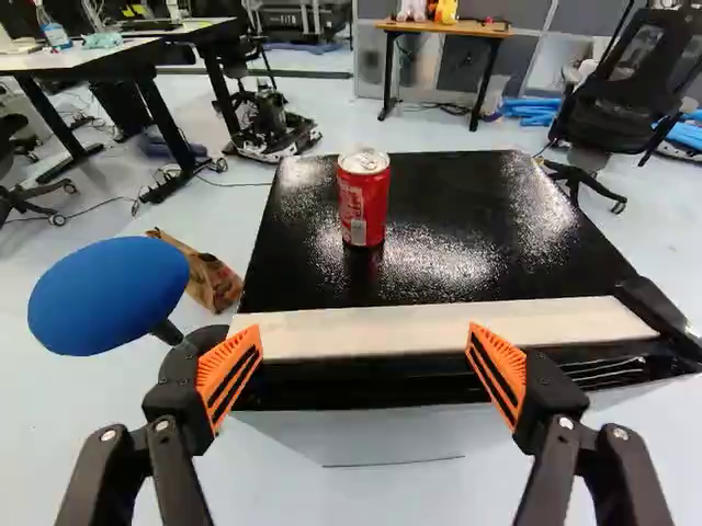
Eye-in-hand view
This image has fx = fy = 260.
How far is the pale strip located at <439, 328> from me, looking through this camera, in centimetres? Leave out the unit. 26
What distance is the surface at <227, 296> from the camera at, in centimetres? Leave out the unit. 115
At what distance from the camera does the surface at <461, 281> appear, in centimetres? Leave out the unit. 30
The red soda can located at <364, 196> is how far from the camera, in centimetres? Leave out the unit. 28
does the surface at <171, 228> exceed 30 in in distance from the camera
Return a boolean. True
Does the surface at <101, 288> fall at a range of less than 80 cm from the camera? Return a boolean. True
